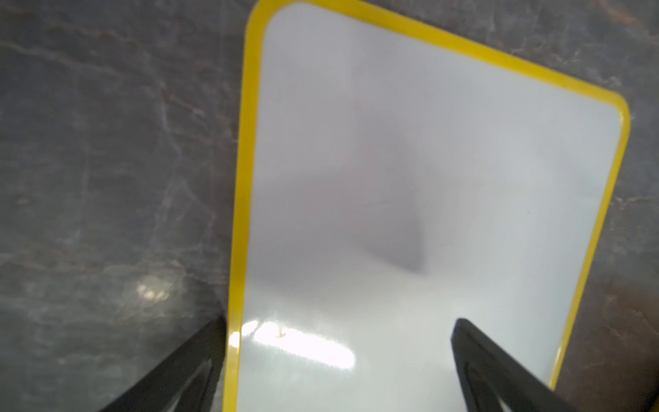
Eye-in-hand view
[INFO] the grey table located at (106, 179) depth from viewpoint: 7.8 cm
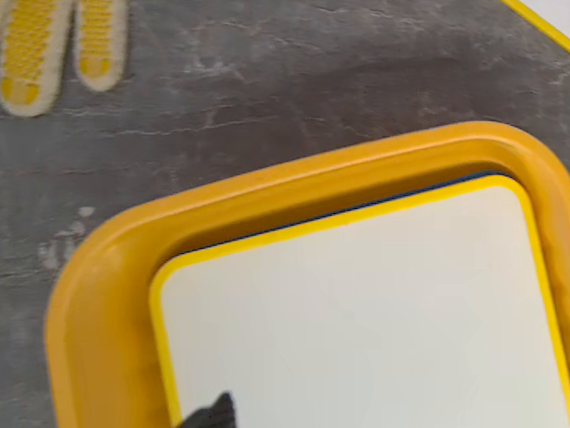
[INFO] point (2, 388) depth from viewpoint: 39.6 cm
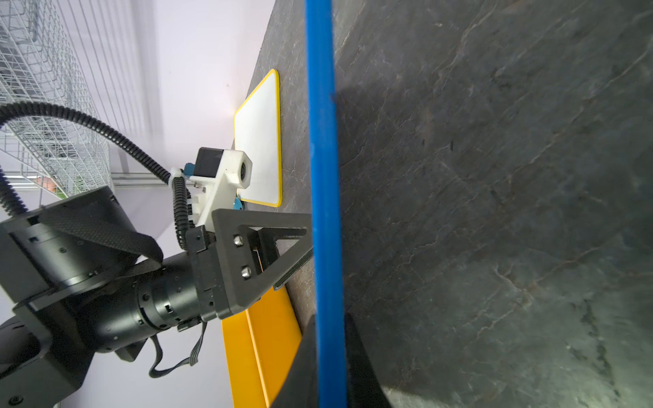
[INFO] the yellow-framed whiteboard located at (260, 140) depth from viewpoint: 42.2 cm
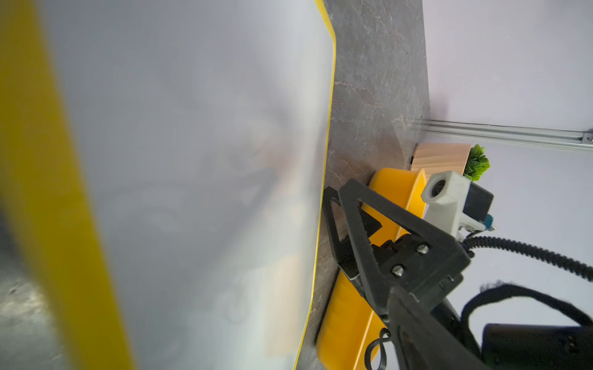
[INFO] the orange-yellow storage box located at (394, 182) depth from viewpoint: 31.7 cm
